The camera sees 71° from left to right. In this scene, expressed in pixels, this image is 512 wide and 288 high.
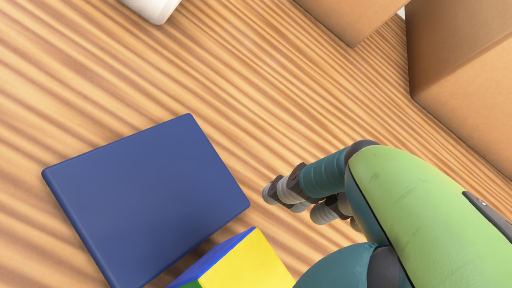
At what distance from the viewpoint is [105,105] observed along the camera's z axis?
28.6 cm

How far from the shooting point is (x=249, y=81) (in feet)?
1.304

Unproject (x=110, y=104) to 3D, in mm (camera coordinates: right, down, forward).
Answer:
(-116, -31, 289)

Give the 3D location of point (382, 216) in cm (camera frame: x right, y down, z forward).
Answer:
(3.5, 2.0, 10.1)

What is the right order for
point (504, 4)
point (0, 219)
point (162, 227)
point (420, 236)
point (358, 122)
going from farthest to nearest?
point (504, 4) → point (358, 122) → point (162, 227) → point (0, 219) → point (420, 236)

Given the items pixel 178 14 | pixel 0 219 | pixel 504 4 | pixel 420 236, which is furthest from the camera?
pixel 504 4

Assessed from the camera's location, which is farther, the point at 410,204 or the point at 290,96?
the point at 290,96

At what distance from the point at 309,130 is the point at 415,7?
514 mm

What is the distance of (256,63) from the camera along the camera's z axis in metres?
0.419

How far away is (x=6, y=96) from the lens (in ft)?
0.811

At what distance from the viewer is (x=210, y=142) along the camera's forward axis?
0.329 meters

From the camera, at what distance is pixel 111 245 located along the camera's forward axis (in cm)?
23.4

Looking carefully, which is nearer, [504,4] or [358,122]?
[358,122]

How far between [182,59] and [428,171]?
28.9cm

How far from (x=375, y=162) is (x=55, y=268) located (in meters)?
0.200

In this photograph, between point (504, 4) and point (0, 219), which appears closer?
point (0, 219)

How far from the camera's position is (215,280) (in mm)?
210

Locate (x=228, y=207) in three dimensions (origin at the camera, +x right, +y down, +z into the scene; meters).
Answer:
(-0.023, 0.052, 0.298)

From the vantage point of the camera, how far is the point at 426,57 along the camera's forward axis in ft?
2.064

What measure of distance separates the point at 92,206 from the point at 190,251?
0.076 metres

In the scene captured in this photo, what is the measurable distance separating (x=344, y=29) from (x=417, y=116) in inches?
7.51

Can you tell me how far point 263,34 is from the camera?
17.84 inches

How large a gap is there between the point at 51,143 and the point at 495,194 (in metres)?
0.682
